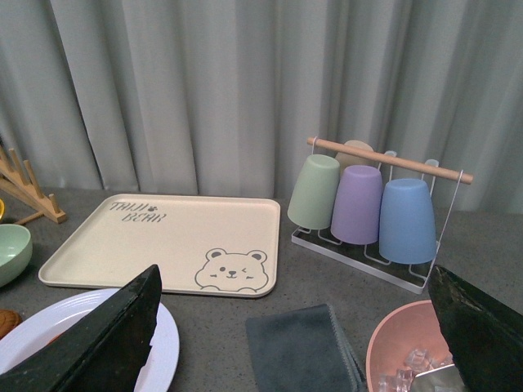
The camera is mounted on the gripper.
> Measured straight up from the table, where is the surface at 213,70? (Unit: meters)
0.275 m.
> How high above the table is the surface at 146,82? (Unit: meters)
0.254 m.
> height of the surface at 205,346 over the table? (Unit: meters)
0.000 m.
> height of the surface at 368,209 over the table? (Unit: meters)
0.118 m.
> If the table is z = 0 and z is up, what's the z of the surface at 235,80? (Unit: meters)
0.259 m.
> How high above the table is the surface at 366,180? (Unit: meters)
0.160 m.
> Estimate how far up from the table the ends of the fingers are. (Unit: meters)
0.299 m.
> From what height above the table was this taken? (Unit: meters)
0.368 m.
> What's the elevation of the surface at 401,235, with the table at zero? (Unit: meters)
0.101 m.
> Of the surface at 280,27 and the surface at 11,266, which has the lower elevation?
The surface at 11,266.
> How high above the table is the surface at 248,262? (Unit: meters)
0.000 m.
